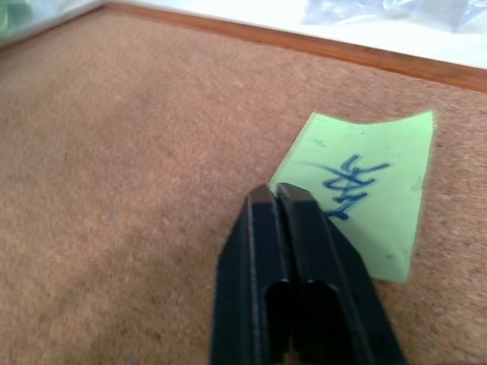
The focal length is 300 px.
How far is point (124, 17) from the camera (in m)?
0.251
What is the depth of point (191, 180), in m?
0.112
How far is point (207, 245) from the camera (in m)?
0.095
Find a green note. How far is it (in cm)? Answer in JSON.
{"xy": [364, 194], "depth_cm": 10.1}
